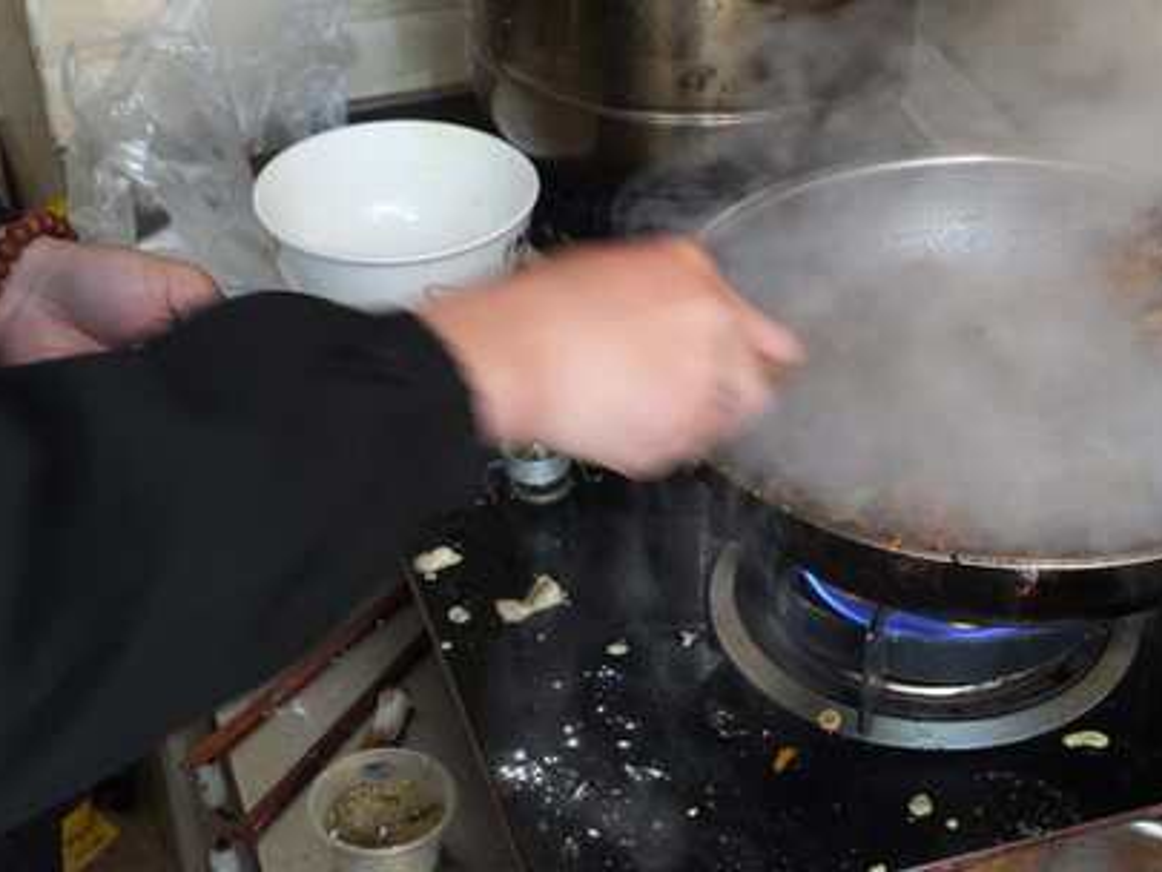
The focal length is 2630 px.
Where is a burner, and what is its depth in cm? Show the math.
Location: (910, 661)
Opposite edges: (715, 626), (1106, 695)
Size in the image = √((1106 - 715)² + (695 - 626)²) = 397 px
Physical size ≈ 19.8 cm
Depth = focal length × physical size / size in the image = 2630 × 19.8 / 397 = 131.2 cm
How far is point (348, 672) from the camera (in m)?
1.432
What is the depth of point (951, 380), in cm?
135.1
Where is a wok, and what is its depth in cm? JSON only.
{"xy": [1048, 380], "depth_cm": 134.7}
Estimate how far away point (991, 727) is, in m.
1.301
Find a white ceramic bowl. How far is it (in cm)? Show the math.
Location: (397, 210)
Opposite edges: (262, 222), (535, 199)
Size in the image = √((535 - 262)² + (222 - 199)²) = 274 px
Physical size ≈ 16.6 cm
Depth = focal length × physical size / size in the image = 2630 × 16.6 / 274 = 159.3 cm
